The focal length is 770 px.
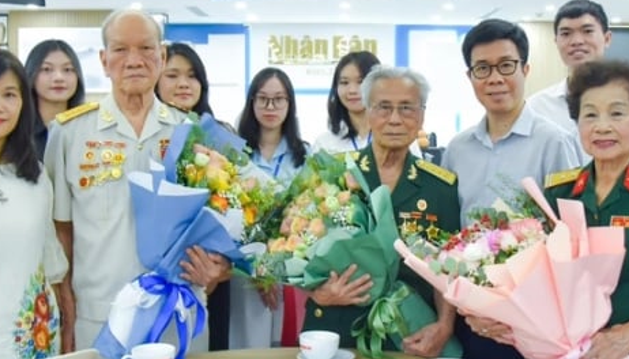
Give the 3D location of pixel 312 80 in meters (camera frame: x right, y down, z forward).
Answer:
(-0.03, -1.87, 14.69)

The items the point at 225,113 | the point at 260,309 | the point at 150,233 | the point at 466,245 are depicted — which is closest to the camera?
the point at 466,245

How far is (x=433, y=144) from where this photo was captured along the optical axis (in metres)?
9.59

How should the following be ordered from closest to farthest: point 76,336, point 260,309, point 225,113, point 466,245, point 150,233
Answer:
1. point 466,245
2. point 150,233
3. point 76,336
4. point 260,309
5. point 225,113

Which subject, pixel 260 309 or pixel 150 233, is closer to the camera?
pixel 150 233

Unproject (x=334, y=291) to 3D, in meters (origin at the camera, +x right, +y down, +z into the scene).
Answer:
(0.05, 0.30, 2.04)

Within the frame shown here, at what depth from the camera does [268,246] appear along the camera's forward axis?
2.16 meters

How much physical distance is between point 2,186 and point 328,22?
12422mm

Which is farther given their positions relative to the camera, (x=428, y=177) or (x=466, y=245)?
(x=428, y=177)

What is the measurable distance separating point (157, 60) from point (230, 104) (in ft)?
39.6

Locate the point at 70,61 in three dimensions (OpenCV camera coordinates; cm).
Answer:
(-111, -53, 359)

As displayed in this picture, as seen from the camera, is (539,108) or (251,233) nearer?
(251,233)

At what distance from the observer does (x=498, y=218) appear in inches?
73.9

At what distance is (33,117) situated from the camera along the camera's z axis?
2.38m

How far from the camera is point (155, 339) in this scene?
2.11m

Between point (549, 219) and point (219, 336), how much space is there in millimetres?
1798

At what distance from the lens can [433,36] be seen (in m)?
14.4

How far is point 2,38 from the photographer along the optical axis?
519 inches

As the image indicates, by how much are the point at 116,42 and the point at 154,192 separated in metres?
0.69

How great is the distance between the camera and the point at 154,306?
2.12 metres

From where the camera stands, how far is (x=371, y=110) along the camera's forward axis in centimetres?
253

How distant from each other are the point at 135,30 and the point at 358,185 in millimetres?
958

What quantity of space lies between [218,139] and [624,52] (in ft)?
43.4
